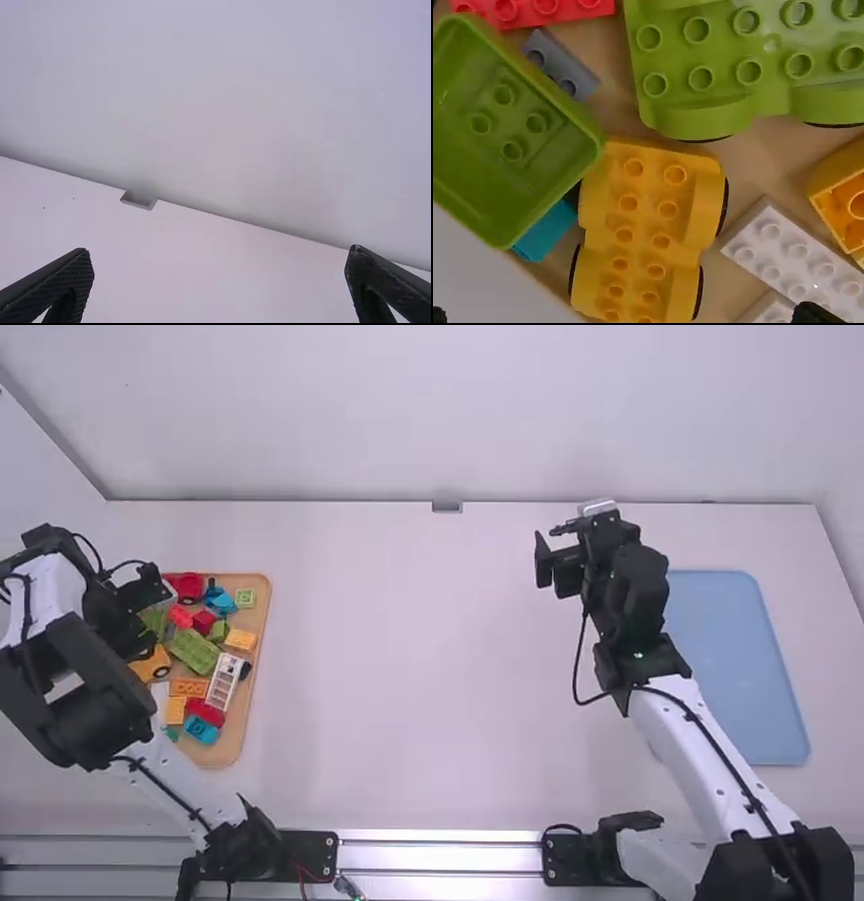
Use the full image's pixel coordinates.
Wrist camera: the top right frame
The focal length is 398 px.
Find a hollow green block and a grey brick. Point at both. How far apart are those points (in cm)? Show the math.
Hollow green block: pixel (478, 129), depth ≈ 15.5 cm
Grey brick: pixel (561, 63), depth ≈ 16.1 cm
Difference across the image ≈ 4.2 cm
Depth difference = 16.1 - 15.5 = 0.6 cm
Distance = √(difference across the image² + depth difference²) = √(4.2² + 0.6²) = 4.2 cm
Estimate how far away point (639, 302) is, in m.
0.19
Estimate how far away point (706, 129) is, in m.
0.14
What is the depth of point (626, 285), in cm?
18.7
